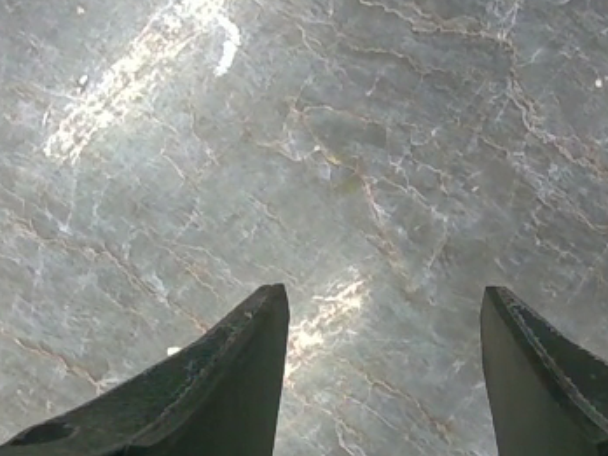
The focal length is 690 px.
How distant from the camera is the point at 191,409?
0.09 m

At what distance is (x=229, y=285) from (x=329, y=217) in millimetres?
48

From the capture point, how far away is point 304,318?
0.890 ft

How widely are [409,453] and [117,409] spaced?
0.21 metres

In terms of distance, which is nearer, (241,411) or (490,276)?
(241,411)

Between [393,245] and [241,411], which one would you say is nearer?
[241,411]

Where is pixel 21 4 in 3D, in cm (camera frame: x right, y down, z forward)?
(-10.4, -8.3, 26.4)

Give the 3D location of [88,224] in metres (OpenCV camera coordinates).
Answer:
(-0.083, -0.002, 0.279)

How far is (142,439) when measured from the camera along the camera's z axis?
74mm

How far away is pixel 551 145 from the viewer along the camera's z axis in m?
0.24

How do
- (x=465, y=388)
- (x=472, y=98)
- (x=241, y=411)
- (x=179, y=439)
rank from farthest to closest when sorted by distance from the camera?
(x=465, y=388) > (x=472, y=98) > (x=241, y=411) > (x=179, y=439)

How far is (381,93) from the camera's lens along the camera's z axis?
0.25m

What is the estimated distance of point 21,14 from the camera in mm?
265

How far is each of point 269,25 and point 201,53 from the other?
0.03 m

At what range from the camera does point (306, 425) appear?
0.28 metres

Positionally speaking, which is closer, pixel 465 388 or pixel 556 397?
pixel 556 397

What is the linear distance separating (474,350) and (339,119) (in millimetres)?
103

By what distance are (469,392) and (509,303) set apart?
0.15m

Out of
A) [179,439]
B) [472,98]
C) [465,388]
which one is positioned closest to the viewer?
[179,439]

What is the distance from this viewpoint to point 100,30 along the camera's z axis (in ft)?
0.86

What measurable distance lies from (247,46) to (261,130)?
3.1 centimetres

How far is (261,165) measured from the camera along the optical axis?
261mm

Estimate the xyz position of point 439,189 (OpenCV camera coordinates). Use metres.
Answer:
(0.051, -0.014, 0.251)
